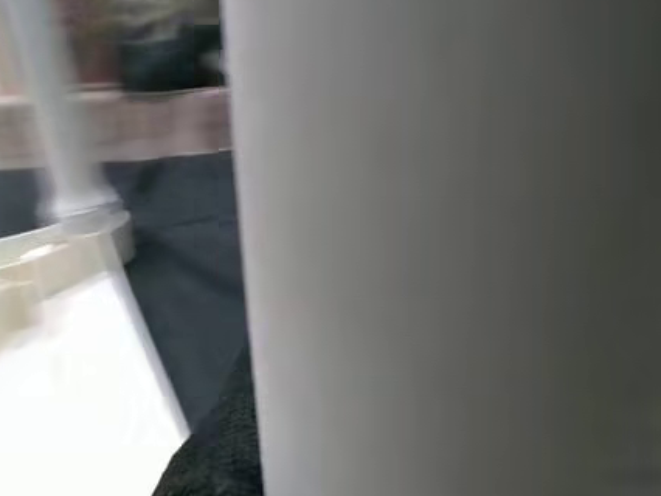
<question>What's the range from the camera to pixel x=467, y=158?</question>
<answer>The depth is 4.4cm.</answer>
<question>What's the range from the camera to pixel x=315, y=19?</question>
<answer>The depth is 4.5cm.</answer>
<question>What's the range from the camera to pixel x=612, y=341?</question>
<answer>The depth is 4.7cm.</answer>
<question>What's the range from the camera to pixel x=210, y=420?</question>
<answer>The depth is 7.4cm.</answer>
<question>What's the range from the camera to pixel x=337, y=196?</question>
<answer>The depth is 4.8cm.</answer>
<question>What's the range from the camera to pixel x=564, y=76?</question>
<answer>The depth is 4.2cm.</answer>
